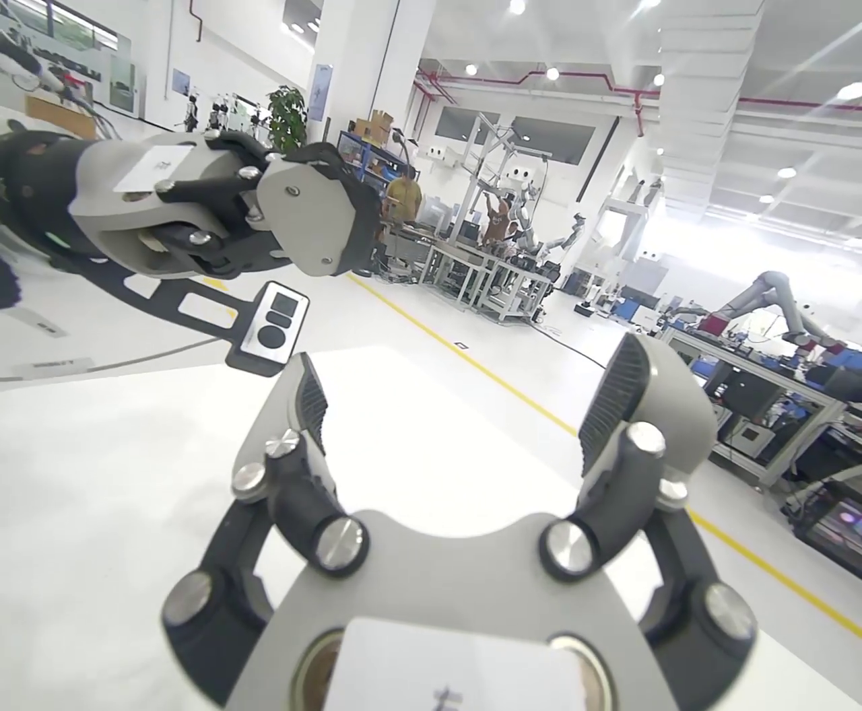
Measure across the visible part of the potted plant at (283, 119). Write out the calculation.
Physical size ≈ 56.9 cm
Edges: (269, 120), (307, 118)
Apparent size = √((307 − 269)² + (120 − 118)²) = 38 px
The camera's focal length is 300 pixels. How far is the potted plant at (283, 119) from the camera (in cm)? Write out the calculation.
Distance from the camera = focal length × physical size / apparent size = 300 × 56.9 / 38 = 449.2 cm
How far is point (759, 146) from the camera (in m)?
4.60
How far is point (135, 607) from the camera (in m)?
0.23
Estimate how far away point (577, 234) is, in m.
4.55
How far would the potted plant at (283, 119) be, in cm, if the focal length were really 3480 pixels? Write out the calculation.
Distance from the camera = focal length × physical size / apparent size = 3480 × 56.9 / 38 = 5210.8 cm
